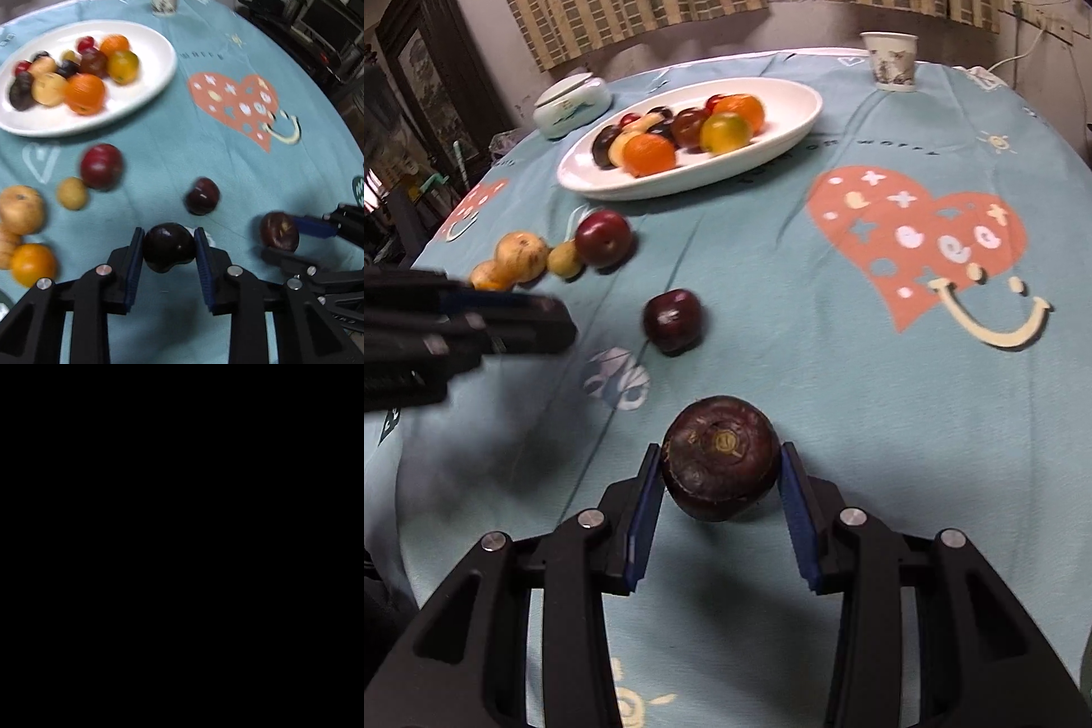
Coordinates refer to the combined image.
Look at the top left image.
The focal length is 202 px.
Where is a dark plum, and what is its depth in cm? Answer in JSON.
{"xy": [169, 245], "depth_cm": 11.1}
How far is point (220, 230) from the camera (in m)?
0.18
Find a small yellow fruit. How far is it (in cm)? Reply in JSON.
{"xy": [71, 192], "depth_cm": 15.0}
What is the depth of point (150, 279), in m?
0.15
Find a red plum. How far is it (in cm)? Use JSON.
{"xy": [101, 167], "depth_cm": 15.1}
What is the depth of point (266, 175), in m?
0.21
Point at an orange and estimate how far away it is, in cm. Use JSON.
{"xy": [31, 264], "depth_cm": 11.3}
